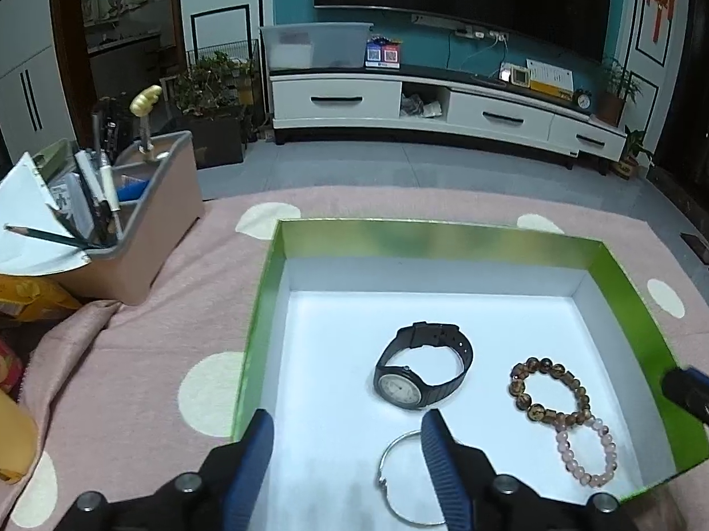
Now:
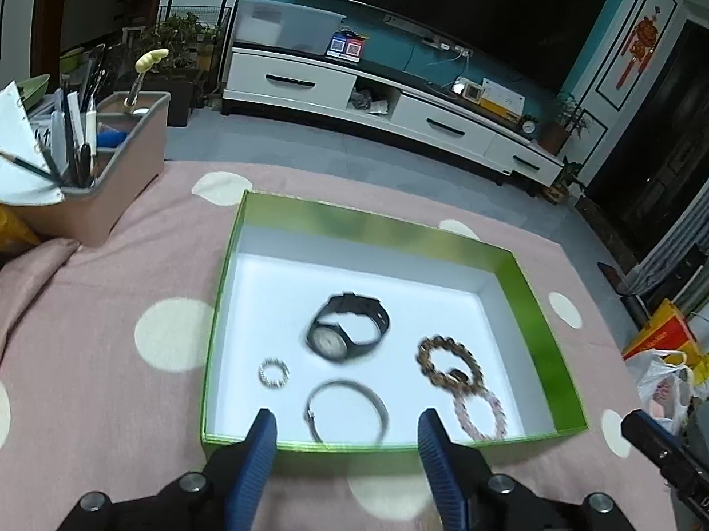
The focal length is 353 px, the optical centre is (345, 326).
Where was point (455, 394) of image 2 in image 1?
[557, 428]
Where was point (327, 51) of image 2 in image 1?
[365, 62]
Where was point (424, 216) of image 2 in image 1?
[497, 216]
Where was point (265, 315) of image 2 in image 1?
[324, 361]
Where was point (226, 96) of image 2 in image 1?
[277, 126]
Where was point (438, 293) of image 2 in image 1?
[527, 304]
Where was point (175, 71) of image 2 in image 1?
[219, 110]
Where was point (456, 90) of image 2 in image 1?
[503, 77]
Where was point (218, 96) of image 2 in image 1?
[269, 128]
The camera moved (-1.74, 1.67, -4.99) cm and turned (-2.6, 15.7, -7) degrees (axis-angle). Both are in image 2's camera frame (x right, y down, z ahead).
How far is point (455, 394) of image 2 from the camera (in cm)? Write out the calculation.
Same point in image 1: (557, 428)
Lens distortion: too large to triangulate
Depth by eye ~ 29.3 cm
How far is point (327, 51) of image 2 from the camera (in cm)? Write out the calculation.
Same point in image 1: (365, 62)
Lens distortion: too large to triangulate
Depth by eye ~ 129.7 cm
